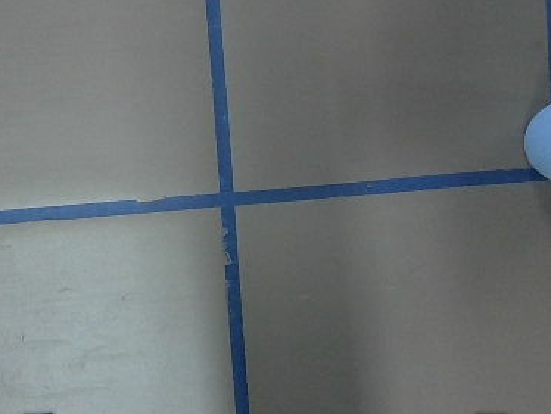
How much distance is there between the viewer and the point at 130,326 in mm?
486

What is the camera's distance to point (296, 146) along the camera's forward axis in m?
0.491

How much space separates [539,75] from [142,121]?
0.287m

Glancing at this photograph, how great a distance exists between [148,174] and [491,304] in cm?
26.6

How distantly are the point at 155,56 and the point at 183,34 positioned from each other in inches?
0.99

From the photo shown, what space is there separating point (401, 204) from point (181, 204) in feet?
0.518

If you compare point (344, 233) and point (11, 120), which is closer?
point (11, 120)

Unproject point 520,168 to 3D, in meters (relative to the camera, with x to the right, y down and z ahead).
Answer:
(0.176, -0.028, 0.513)

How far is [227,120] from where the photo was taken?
1.583 ft

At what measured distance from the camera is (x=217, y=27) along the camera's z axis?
47.6cm

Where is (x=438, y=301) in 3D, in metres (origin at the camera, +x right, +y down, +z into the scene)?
(0.117, 0.068, 0.513)

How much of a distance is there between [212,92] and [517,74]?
8.63 inches

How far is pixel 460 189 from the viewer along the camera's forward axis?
0.509 meters

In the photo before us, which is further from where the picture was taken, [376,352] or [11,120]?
[376,352]

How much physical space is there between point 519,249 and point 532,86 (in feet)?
0.388

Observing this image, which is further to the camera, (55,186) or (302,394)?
(302,394)

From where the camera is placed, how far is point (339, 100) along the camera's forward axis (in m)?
0.492

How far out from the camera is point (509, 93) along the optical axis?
50.8 cm

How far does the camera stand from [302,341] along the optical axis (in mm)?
503

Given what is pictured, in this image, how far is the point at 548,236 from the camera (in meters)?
0.520

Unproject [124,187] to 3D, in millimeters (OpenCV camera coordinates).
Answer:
(-107, -14, 477)
